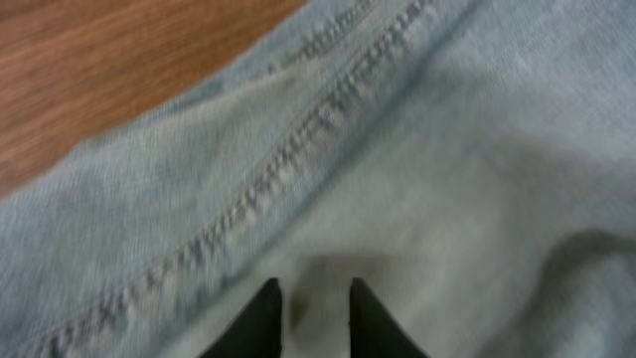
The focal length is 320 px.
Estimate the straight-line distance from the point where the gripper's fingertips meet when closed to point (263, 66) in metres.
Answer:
0.104

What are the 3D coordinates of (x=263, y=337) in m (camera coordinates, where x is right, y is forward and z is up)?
(-0.011, 0.066, -0.032)

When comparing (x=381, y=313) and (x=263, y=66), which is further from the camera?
(x=263, y=66)

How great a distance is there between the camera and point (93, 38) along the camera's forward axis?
5.36 inches

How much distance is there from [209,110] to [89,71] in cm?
5.1

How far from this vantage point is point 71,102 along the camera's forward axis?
0.130 meters

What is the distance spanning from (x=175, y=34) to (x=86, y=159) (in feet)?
0.216

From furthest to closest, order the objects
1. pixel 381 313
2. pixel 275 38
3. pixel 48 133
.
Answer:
1. pixel 275 38
2. pixel 48 133
3. pixel 381 313

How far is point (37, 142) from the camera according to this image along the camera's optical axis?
0.125 meters

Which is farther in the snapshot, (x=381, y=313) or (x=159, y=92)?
(x=159, y=92)

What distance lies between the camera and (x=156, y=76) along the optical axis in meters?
0.139

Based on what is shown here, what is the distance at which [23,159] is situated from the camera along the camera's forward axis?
0.403ft

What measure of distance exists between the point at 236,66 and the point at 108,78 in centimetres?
5.3

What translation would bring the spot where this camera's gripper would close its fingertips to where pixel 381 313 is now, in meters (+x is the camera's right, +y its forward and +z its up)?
(0.015, -0.025, 0.004)

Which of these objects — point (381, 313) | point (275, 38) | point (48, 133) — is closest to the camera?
point (381, 313)

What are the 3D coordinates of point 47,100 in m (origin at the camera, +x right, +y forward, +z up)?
(-0.109, 0.128, 0.032)

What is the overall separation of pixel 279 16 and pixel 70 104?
0.099m

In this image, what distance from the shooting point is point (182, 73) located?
14.1cm

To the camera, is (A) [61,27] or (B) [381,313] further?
(A) [61,27]

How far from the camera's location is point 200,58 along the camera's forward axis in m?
0.144

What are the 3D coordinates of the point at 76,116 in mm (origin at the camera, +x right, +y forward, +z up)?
(-98, 129, 25)

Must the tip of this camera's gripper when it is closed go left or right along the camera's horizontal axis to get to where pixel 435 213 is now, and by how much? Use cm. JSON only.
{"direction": "right", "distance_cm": 5.1}

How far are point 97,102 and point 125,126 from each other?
0.050 feet

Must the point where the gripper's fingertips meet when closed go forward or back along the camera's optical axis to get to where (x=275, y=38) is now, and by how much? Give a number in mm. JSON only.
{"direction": "forward", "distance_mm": 57}

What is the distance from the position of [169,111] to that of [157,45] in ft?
0.104

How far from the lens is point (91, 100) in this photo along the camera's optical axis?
13.1 cm

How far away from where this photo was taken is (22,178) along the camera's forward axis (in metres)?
0.122
